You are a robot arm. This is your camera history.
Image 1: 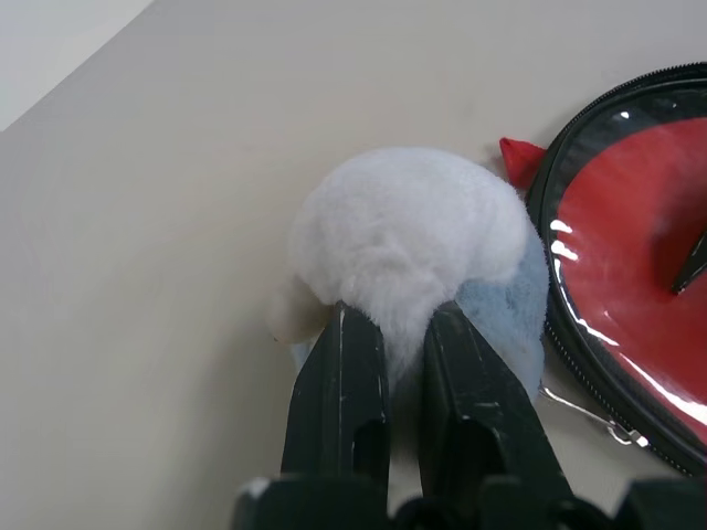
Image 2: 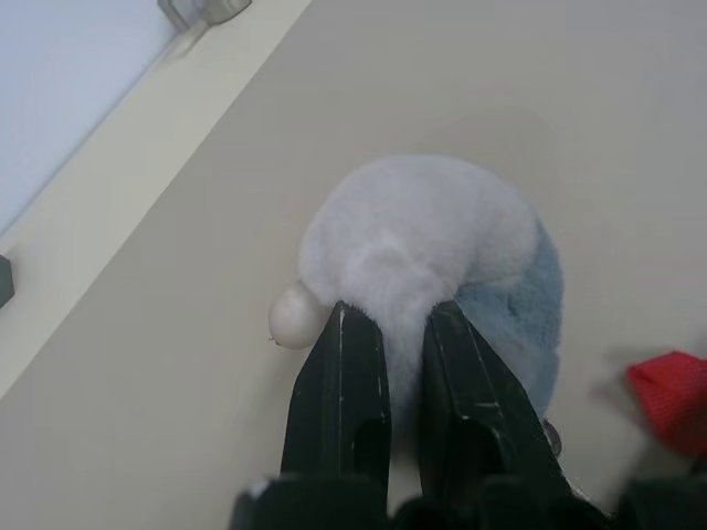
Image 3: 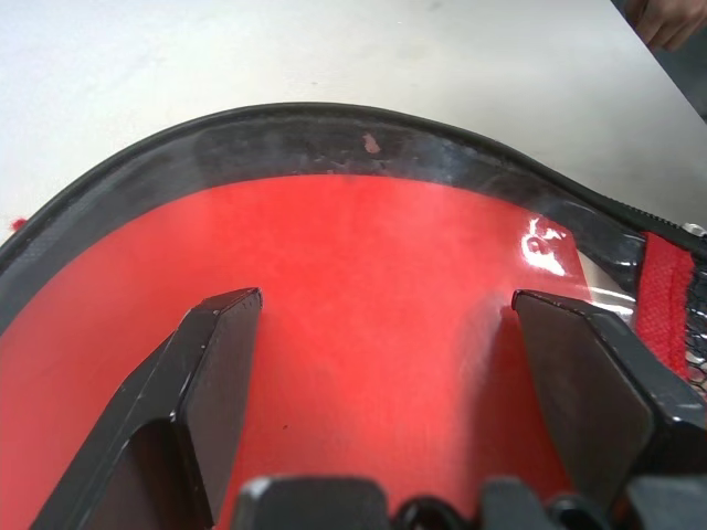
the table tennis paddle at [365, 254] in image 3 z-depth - 11.9 centimetres
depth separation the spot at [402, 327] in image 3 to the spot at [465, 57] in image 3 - 9.1 centimetres
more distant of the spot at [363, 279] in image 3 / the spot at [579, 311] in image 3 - The spot at [363, 279] in image 3
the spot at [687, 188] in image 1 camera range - 18.7 centimetres
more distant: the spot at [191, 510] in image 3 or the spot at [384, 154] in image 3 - The spot at [384, 154] in image 3
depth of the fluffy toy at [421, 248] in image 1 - 8.5 centimetres
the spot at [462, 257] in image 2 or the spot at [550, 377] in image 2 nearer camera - The spot at [462, 257] in image 2
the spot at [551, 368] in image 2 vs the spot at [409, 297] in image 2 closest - The spot at [409, 297] in image 2
